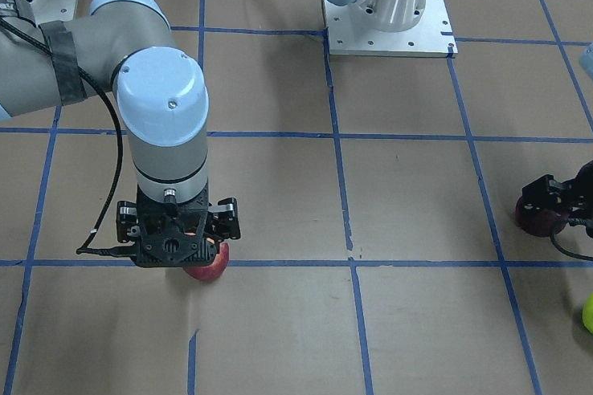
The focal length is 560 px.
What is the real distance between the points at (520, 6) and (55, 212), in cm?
100.4
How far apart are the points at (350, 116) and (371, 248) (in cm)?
25.5
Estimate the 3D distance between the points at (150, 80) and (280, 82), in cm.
59.7
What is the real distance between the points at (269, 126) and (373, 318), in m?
0.37
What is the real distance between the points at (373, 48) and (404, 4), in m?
0.10
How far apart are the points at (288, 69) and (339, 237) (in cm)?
34.7
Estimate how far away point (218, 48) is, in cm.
107.3
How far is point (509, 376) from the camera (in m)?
0.79
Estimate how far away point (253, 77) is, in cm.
104.0
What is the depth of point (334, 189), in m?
0.93
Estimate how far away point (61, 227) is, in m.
0.87
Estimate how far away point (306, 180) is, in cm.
93.7
